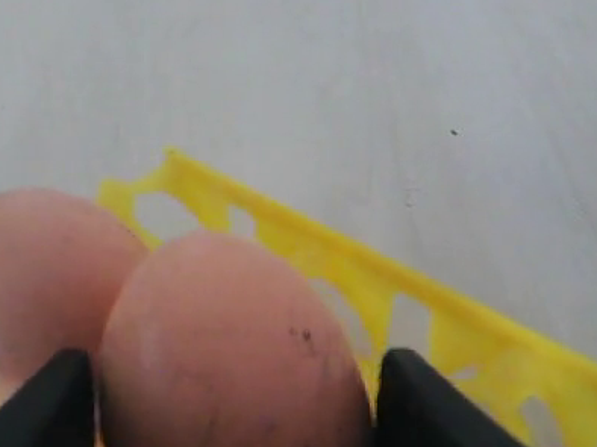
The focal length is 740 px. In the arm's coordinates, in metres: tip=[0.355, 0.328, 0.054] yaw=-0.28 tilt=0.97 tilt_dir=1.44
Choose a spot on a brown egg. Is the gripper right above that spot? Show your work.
Brown egg: pixel (235, 414)
Where the gripper would land: (241, 400)
Gap right in the image ≈ 0.003 m
Gap up in the image ≈ -0.010 m
Image right, in the arm's axes = (cos(yaw), sin(yaw)) = (cos(-0.28), sin(-0.28)) = (0.961, -0.276)
Image up, in the arm's axes = (-sin(yaw), cos(yaw)) = (0.276, 0.961)
Move = gap right × image right + gap up × image up = 0.003 × (0.961, -0.276) + (-0.010) × (0.276, 0.961) = (0.000, -0.010) m
Target = tip + move = (0.355, 0.328) + (0.000, -0.010) = (0.355, 0.318) m
Distance to move = √(0.000² + (-0.010)²) = 0.010 m
Lined up (within 0.02 m)? 0.010 < 0.02, so yes
